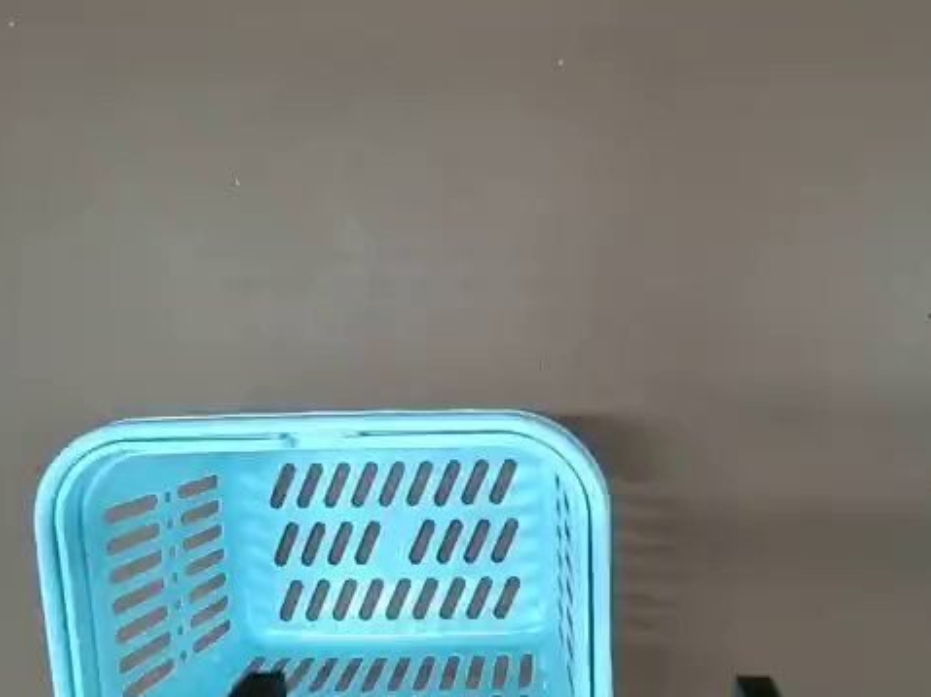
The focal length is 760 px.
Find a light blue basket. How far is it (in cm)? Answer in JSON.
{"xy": [409, 563], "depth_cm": 60.5}
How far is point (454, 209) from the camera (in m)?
0.569
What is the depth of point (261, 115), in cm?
56.3
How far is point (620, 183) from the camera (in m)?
0.563
